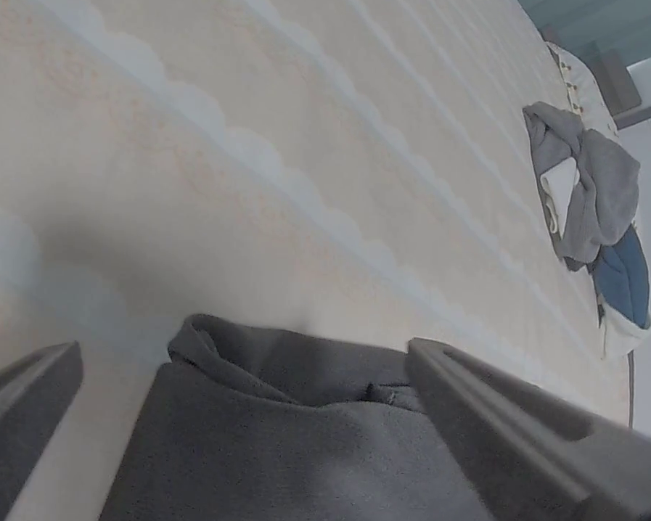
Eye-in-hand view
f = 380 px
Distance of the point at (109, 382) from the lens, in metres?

About 0.096 metres.

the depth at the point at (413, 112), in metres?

The camera is 0.243 metres from the point at (413, 112).

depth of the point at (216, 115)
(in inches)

The point at (216, 115) sits about 5.1 inches away.

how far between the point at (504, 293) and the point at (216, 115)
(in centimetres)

approx 27.4 centimetres

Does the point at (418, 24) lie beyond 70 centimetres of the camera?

No

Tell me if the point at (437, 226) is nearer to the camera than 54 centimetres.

Yes

